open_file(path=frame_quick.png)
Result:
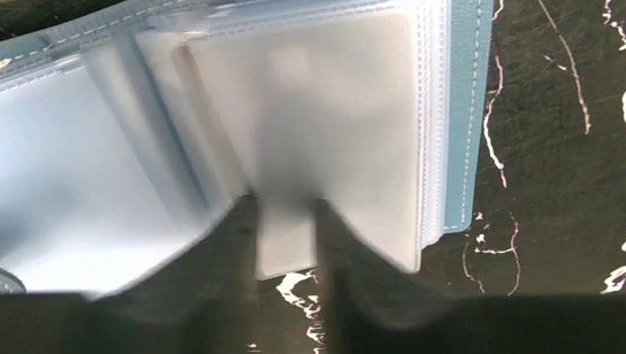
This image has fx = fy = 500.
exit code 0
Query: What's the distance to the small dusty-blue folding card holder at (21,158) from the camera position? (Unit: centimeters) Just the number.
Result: 12.3
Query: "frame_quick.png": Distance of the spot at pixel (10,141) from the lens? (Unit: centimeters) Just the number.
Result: 11.9
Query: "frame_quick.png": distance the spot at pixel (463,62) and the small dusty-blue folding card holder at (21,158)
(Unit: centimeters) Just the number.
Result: 11.6
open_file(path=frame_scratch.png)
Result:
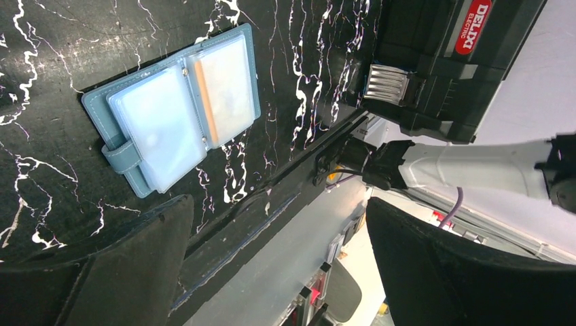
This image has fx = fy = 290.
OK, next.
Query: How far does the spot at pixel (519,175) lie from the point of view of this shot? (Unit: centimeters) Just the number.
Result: 36.0
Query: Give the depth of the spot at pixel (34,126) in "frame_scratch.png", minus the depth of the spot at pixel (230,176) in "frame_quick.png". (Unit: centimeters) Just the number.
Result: 4.1
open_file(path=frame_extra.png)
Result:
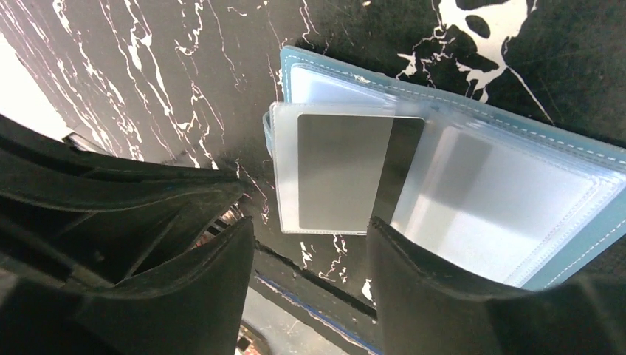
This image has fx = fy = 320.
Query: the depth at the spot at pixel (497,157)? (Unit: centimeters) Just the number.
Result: 12.1
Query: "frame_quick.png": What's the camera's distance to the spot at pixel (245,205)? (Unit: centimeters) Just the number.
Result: 13.6
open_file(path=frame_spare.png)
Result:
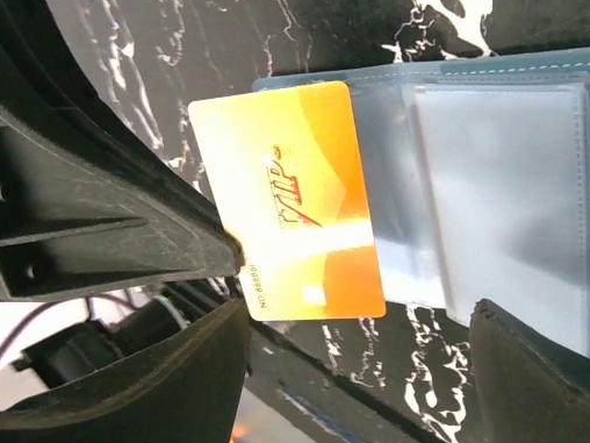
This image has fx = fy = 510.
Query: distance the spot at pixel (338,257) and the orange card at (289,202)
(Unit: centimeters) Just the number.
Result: 2.5
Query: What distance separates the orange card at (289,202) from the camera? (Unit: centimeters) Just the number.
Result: 16.9
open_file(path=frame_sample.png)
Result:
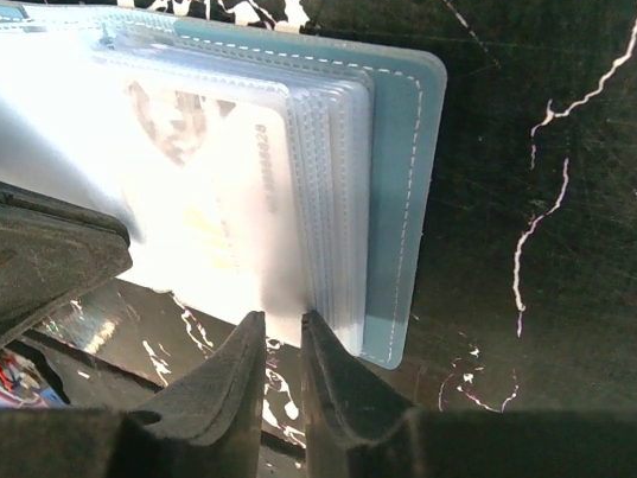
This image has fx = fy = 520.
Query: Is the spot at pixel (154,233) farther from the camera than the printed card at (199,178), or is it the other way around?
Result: spot at pixel (154,233)
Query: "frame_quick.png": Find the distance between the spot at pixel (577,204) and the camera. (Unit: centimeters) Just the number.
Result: 18.3
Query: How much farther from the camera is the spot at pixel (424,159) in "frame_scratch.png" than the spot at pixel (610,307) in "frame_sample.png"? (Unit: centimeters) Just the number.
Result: 35.3
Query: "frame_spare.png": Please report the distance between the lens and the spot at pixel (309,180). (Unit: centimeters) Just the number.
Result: 16.3
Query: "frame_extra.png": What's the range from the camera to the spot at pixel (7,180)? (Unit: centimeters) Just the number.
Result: 9.4
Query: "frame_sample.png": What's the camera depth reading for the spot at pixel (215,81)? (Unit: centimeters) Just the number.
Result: 10.3
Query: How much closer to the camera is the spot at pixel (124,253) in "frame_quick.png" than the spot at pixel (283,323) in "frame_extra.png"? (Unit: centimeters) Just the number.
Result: 34.4
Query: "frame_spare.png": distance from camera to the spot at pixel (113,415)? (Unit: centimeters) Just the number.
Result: 7.1
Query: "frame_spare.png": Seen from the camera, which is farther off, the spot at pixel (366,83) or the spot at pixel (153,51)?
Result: spot at pixel (153,51)
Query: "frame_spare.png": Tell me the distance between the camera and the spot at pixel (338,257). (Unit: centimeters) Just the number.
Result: 17.1
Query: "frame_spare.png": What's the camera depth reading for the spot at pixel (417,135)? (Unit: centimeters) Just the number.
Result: 16.4
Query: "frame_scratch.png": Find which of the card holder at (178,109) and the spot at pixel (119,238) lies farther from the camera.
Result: card holder at (178,109)
